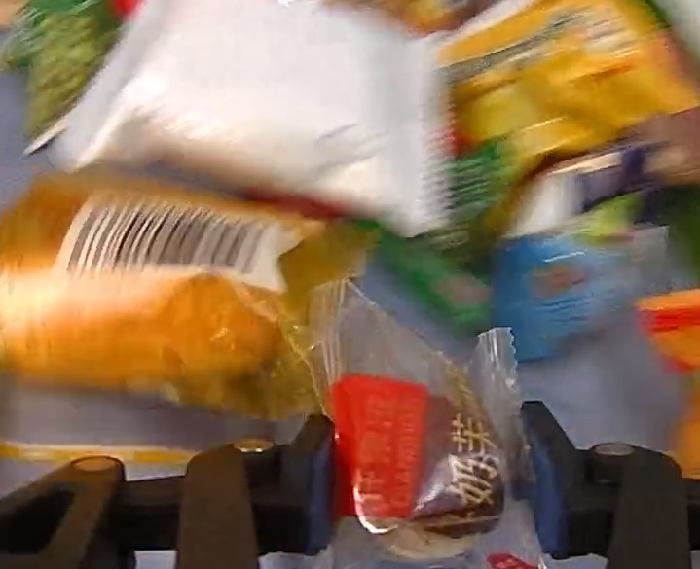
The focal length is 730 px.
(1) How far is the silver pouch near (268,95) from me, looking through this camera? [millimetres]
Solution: 174
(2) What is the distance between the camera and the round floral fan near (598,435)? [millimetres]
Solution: Not in view
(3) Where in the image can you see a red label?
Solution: (414,460)
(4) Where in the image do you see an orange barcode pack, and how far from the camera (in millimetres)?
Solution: (122,300), 150 mm
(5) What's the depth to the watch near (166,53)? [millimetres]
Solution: Not in this picture
